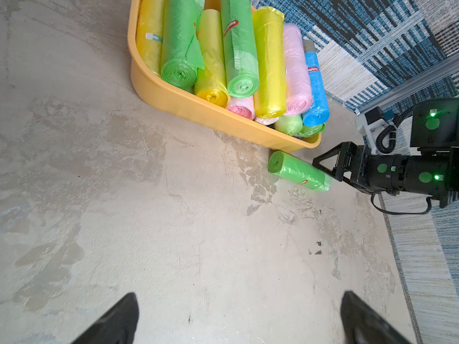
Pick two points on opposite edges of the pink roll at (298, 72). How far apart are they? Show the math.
Physical span ≈ 13.0 cm
Edges: (297, 27), (299, 114)
Span in pixels = √((299 − 297)² + (114 − 27)²) = 87 px
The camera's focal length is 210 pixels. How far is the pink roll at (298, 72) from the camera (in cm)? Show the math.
Distance from the camera = focal length × physical span / span in pixels = 210 × 13.0 / 87 = 31.4 cm
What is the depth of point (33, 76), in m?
0.225
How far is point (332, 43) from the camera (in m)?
0.508
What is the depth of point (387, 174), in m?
0.354
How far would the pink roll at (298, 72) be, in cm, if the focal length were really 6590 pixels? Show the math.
Distance from the camera = focal length × physical span / span in pixels = 6590 × 13.0 / 87 = 984.7 cm
